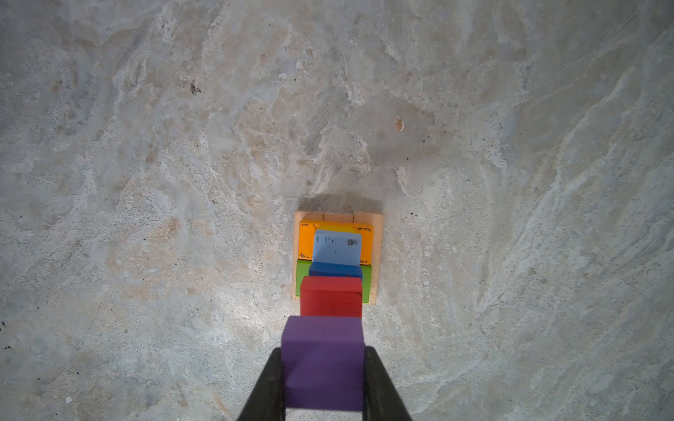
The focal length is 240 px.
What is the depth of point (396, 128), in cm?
19.6
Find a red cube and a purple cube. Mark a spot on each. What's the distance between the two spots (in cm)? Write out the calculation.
Red cube: at (331, 295), depth: about 11.5 cm
Purple cube: at (321, 342), depth: about 8.4 cm
Difference in the image plane: about 0.8 cm
Depth difference = 11.5 - 8.4 = 3.1 cm
Distance = sqrt(difference in the image plane^2 + depth difference^2) = sqrt(0.8^2 + 3.1^2) = 3.2 cm
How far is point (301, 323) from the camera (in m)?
0.093
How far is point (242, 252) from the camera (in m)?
0.224
